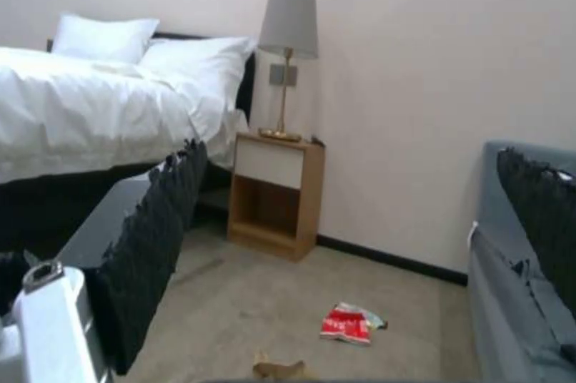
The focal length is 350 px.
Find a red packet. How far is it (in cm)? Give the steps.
Location: (347, 327)
Edges: (322, 322), (368, 330)
Size in the image = √((368 − 322)² + (330 − 322)²) = 47 px
Actual size ≈ 16.3 cm
Distance from the camera = focal length × actual size ÷ size in the image = 350 × 16.3 ÷ 47 = 121.4 cm
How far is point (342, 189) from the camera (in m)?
2.009
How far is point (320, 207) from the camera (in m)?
2.035
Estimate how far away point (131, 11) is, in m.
2.422
